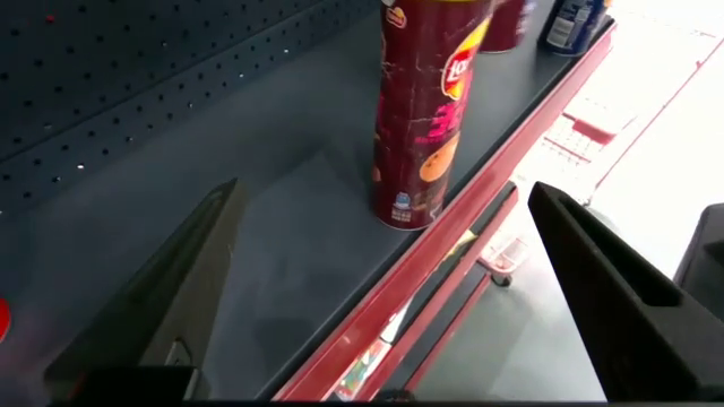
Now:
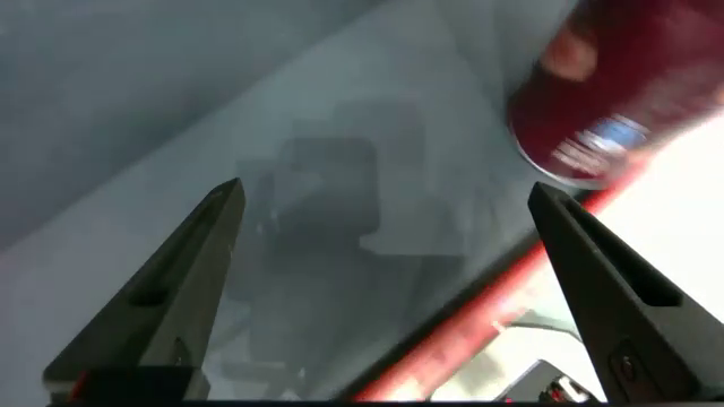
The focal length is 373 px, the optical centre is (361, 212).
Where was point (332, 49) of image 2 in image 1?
[277, 187]
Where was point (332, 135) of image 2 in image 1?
[282, 228]
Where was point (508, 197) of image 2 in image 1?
[377, 242]
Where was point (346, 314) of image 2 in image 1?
[301, 312]
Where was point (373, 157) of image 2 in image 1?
[306, 235]
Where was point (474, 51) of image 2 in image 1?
[351, 178]
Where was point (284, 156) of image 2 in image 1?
[258, 242]
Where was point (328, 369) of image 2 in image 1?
[295, 341]
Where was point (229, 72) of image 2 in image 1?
hidden
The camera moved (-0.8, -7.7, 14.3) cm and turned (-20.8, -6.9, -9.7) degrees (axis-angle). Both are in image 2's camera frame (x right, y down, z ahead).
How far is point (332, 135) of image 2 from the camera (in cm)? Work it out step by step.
Match in image 1: (282, 228)
Lens distortion: small
Corrected for the turn = (282, 228) rotated by (20.8, 6.9, 9.7) degrees = (335, 79)
Shift in y = 79 − 135 = -56 px
Pixels from centre = 79 − 212 = -133 px
Depth = (focal length × move down − pixels from centre × move ahead) ÷ shift = (373 × (-7.7) − (-133) × 14.3) ÷ (-56) = (-2872.1 − (-1901.9)) ÷ (-56) = -970.2 ÷ (-56) = 17.3 cm
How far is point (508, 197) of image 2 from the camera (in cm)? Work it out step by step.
Match in image 1: (377, 242)
Lens distortion: small
Corrected for the turn = (377, 242) rotated by (20.8, 6.9, 9.7) degrees = (431, 110)
Shift in y = 110 − 197 = -87 px
Pixels from centre = 110 − 212 = -102 px
Depth = (focal length × move down − pixels from centre × move ahead) ÷ shift = (373 × (-7.7) − (-102) × 14.3) ÷ (-87) = (-2872.1 − (-1458.6)) ÷ (-87) = -1413.5 ÷ (-87) = 16.2 cm
